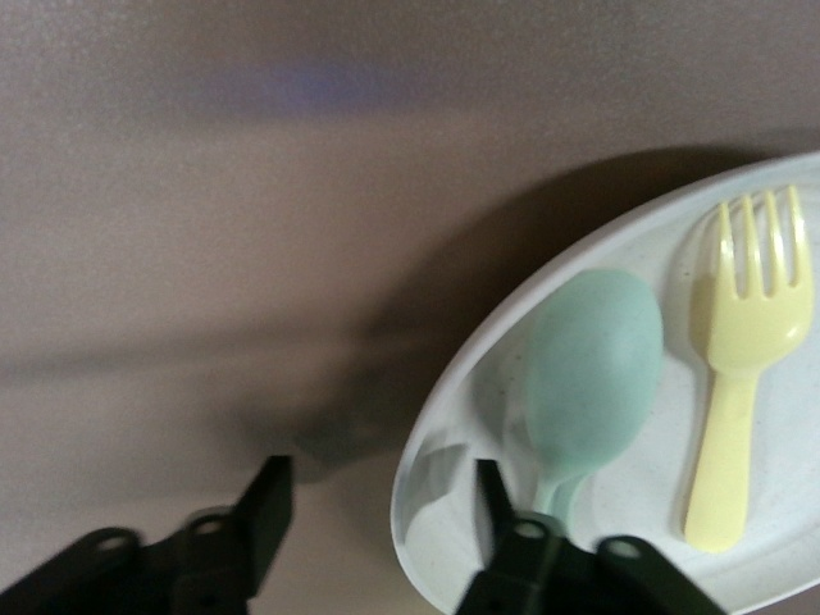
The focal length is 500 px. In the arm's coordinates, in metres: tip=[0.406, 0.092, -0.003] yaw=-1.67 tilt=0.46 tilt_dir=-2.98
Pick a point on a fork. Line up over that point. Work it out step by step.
Fork: pixel (759, 323)
Where the gripper would land: (381, 491)
Error right in the image: about 0.103 m
Error up in the image: about 0.066 m
Image right, in the arm's axes = (cos(yaw), sin(yaw)) = (cos(-1.67), sin(-1.67)) = (-0.099, -0.995)
Image up, in the arm's axes = (-sin(yaw), cos(yaw)) = (0.995, -0.099)
Move = error right * image right + error up * image up = 0.103 * (-0.099, -0.995) + 0.066 * (0.995, -0.099) = (0.055, -0.109) m
Target = tip + move = (0.406, 0.092) + (0.055, -0.109) = (0.461, -0.017) m
Length of the move = sqrt(0.055^2 + (-0.109)^2) = 0.122 m
Lined up to begin with (within 0.02 m)? 0.122 >= 0.02, so no
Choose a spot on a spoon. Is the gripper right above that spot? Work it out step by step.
Spoon: pixel (596, 336)
Where the gripper would land: (381, 491)
Error right in the image: about 0.053 m
Error up in the image: about 0.070 m
Image right, in the arm's axes = (cos(yaw), sin(yaw)) = (cos(-1.67), sin(-1.67)) = (-0.099, -0.995)
Image up, in the arm's axes = (-sin(yaw), cos(yaw)) = (0.995, -0.099)
Move = error right * image right + error up * image up = 0.053 * (-0.099, -0.995) + 0.070 * (0.995, -0.099) = (0.064, -0.060) m
Target = tip + move = (0.406, 0.092) + (0.064, -0.060) = (0.470, 0.032) m
Length of the move = sqrt(0.064^2 + (-0.060)^2) = 0.088 m
Lined up (within 0.02 m)? 0.088 >= 0.02, so no
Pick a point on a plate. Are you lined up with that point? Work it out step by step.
Plate: pixel (468, 422)
Where the gripper would land: (381, 491)
Error right in the image: about 0.027 m
Error up in the image: about 0.031 m
Image right, in the arm's axes = (cos(yaw), sin(yaw)) = (cos(-1.67), sin(-1.67)) = (-0.099, -0.995)
Image up, in the arm's axes = (-sin(yaw), cos(yaw)) = (0.995, -0.099)
Move = error right * image right + error up * image up = 0.027 * (-0.099, -0.995) + 0.031 * (0.995, -0.099) = (0.028, -0.030) m
Target = tip + move = (0.406, 0.092) + (0.028, -0.030) = (0.434, 0.062) m
Length of the move = sqrt(0.028^2 + (-0.030)^2) = 0.041 m
Lined up (within 0.02 m)? 0.041 >= 0.02, so no
